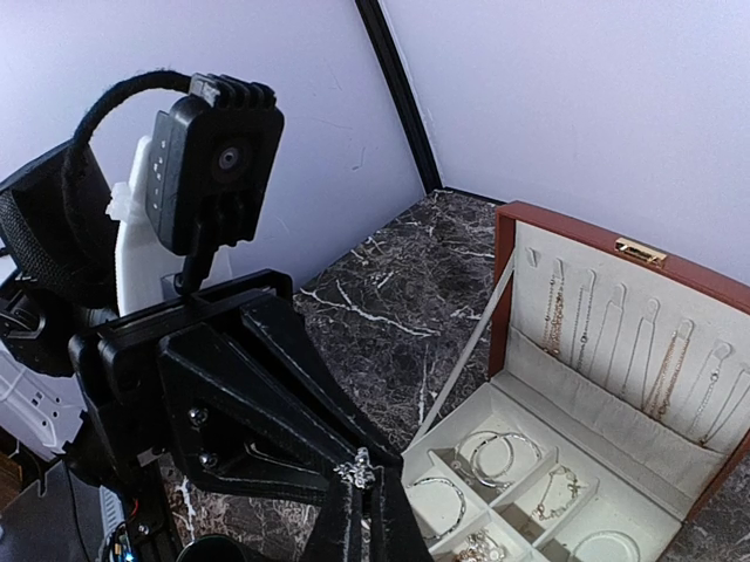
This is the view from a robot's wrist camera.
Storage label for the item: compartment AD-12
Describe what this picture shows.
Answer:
Black robot grippers are above a dark marbled surface, beside an open brown case with a pale lining that holds necklaces and bracelets.
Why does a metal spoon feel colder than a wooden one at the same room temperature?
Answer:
Metal conducts heat away from your hand faster than wood does.
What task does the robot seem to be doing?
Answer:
It seems to be handling a small piece of jewelry next to an open jewelry box.
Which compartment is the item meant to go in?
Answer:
Compartment AD-12.
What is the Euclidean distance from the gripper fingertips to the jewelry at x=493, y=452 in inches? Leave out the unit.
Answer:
12.4
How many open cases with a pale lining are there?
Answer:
Just one.
